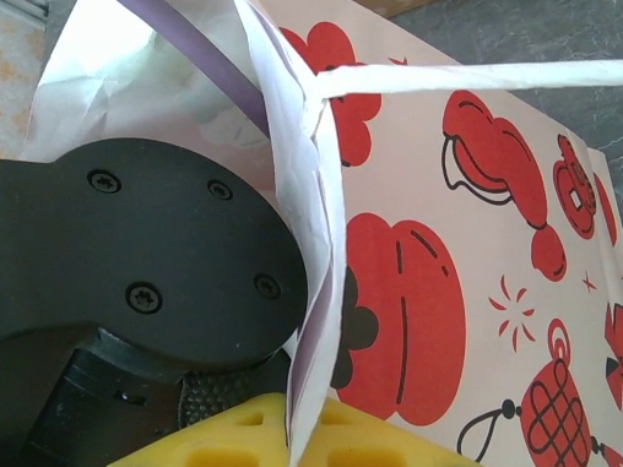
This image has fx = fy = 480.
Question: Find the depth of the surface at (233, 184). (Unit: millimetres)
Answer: Around 109 millimetres.

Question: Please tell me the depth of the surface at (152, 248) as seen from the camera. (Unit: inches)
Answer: Close to 3.3 inches.

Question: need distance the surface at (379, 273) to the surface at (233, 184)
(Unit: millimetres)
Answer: Best guess: 53 millimetres.

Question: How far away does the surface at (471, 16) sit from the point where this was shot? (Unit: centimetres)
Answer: It's 34.0 centimetres away.

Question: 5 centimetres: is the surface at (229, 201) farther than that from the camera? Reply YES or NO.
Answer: YES

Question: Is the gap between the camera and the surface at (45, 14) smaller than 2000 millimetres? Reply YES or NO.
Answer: YES

